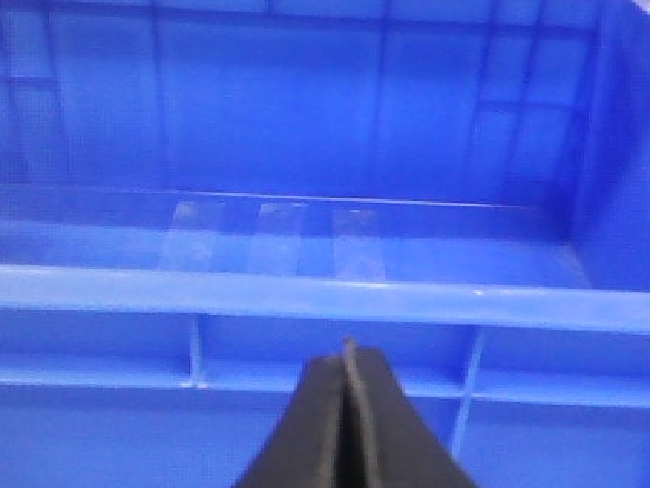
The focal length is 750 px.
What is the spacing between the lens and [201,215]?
0.480m

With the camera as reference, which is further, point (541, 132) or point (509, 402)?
point (541, 132)

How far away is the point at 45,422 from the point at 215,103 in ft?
0.982

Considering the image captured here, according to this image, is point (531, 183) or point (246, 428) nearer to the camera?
point (246, 428)

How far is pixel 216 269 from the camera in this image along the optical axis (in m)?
0.438

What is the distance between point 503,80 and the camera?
449 millimetres

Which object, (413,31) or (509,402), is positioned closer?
(509,402)

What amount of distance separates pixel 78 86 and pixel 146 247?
0.107 meters

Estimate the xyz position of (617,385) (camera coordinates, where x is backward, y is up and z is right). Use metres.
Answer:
(-0.185, -0.035, 0.071)

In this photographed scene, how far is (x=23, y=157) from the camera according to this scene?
1.594 feet

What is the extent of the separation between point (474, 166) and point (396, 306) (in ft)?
1.090

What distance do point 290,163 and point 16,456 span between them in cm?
30.7

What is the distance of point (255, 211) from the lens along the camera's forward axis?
48.4 cm

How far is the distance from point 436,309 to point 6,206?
1.270ft

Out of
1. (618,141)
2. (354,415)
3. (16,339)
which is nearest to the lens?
(354,415)

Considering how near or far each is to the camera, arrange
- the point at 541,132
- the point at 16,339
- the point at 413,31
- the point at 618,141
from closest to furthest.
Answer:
1. the point at 16,339
2. the point at 618,141
3. the point at 413,31
4. the point at 541,132

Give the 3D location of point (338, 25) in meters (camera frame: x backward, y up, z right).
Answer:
(-0.433, 0.128, 0.008)

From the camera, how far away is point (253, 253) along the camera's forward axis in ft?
1.483

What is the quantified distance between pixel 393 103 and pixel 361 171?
0.166ft

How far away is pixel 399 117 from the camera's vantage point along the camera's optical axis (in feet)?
1.520

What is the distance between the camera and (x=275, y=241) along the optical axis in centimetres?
46.1

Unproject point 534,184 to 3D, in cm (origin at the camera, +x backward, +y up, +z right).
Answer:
(-48.7, 3.9, 13.7)

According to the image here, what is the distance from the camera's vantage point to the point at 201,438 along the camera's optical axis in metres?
0.197
